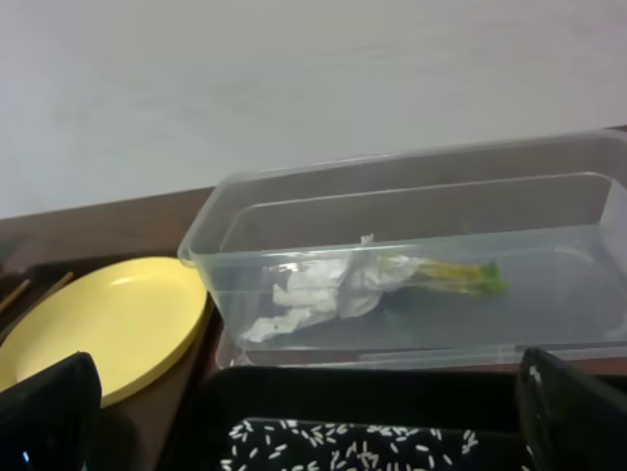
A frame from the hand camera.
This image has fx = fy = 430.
Tell me how far into the scene the plate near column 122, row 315 sits, measured from the camera. 40.3 centimeters
Is the plate sitting left or right of the fingertips? Left
